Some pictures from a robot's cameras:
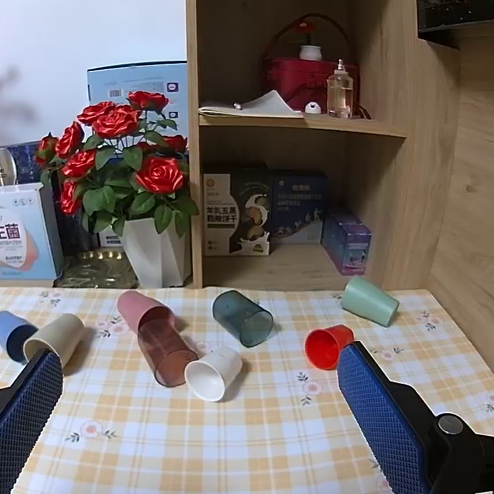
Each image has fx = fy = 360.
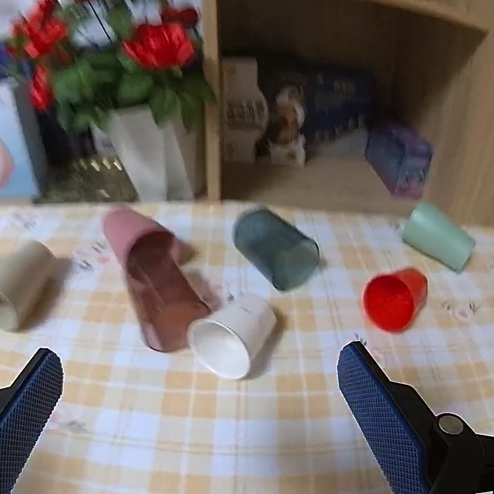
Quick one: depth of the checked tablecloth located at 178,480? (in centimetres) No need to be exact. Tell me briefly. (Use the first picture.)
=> Roughly 37 centimeters from the viewpoint.
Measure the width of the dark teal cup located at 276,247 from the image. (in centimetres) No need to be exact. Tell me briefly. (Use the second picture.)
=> 7 centimeters, roughly.
